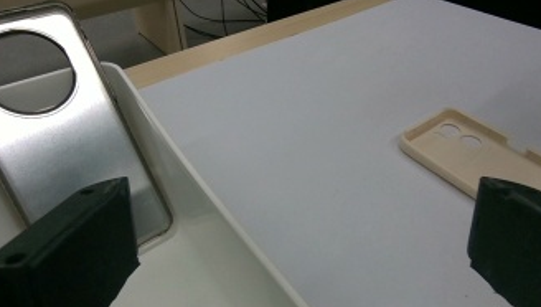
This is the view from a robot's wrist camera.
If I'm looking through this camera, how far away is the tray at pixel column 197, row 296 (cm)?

The depth is 21.6 centimeters.

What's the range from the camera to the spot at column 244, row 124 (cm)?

Somewhere near 34.7 centimeters.

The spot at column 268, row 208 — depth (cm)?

Approximately 26.7 centimeters.

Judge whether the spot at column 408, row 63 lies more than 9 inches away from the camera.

Yes.

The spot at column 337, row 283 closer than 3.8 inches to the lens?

No.

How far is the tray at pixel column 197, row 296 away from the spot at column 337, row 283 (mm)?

approx 87 millimeters

